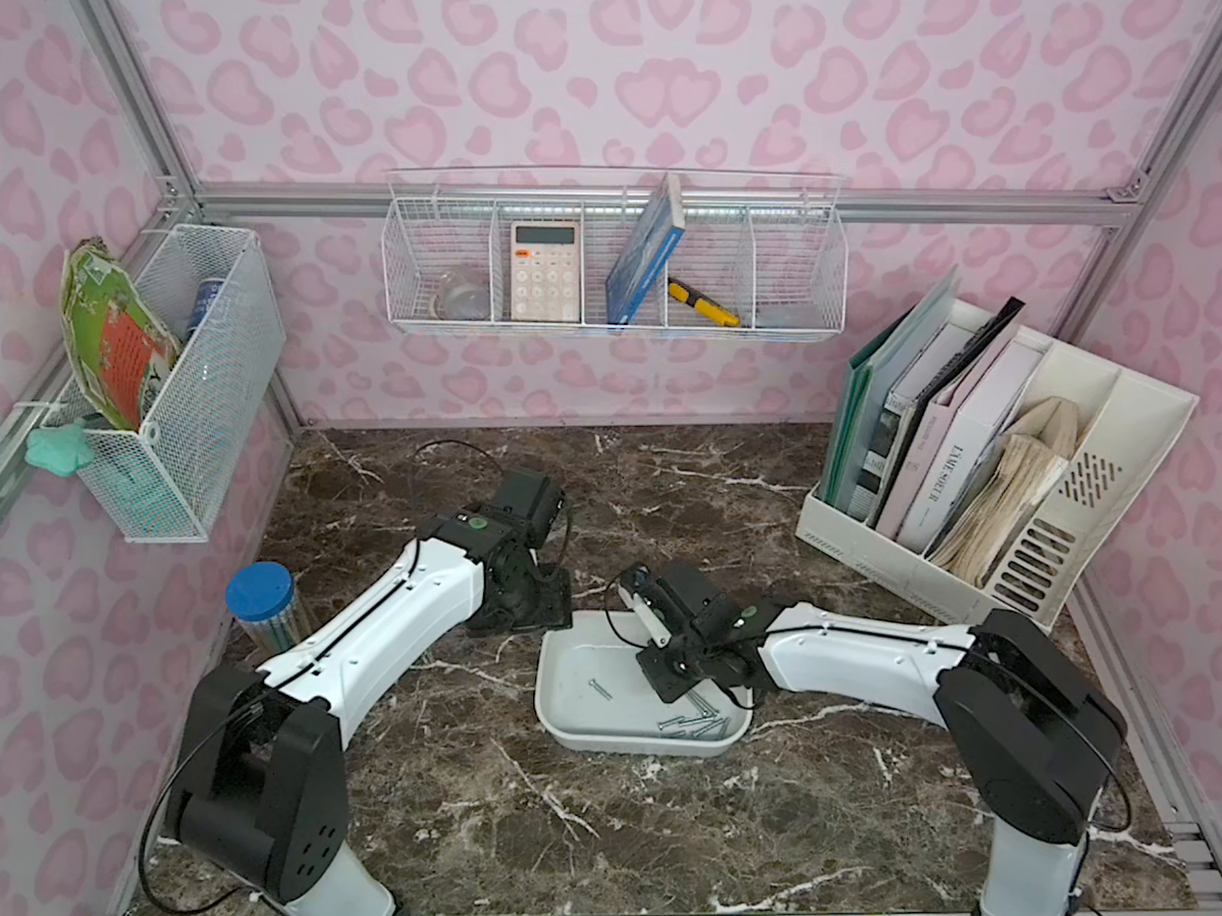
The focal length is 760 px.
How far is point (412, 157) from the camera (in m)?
0.95
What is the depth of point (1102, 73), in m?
0.87
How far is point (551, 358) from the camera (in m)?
1.19
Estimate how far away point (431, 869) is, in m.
0.81
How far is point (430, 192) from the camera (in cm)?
94.6
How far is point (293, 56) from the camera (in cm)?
85.6
